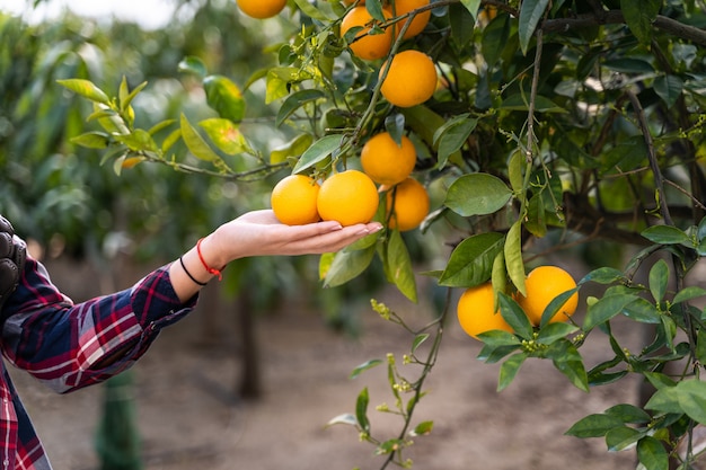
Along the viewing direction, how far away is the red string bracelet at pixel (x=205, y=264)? The red string bracelet at pixel (x=205, y=264) sits about 1.34 m away.
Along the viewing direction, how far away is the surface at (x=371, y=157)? The surface at (x=371, y=157) sits about 1.25 m away.
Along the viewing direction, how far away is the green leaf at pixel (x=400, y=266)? The green leaf at pixel (x=400, y=266) sits about 1.37 m away.
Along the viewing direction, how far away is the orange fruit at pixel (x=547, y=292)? The orange fruit at pixel (x=547, y=292) sits about 1.13 m away.
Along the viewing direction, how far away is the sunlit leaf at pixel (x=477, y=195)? The sunlit leaf at pixel (x=477, y=195) sits about 1.13 m away.
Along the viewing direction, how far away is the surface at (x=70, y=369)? The surface at (x=70, y=369) sits about 1.41 m away.
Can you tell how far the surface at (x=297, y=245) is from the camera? It's 1.21 m away.
